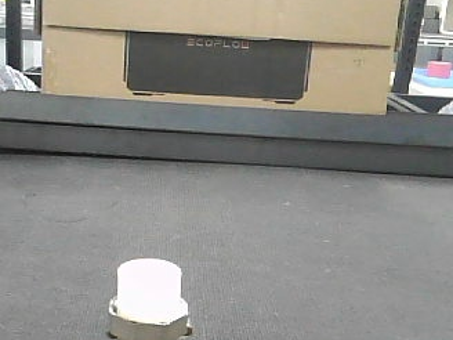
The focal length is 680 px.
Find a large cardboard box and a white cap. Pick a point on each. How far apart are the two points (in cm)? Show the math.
Large cardboard box: at (224, 25), depth ≈ 87.0 cm
White cap: at (148, 284), depth ≈ 32.5 cm
Offset in the image plane ≈ 32.0 cm
Depth offset = 87.0 - 32.5 = 54.5 cm
Total distance = √(offset in the image plane² + depth offset²) = √(32.0² + 54.5²) = 63.2 cm
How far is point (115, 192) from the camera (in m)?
0.77
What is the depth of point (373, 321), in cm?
50.1
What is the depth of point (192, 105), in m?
0.88
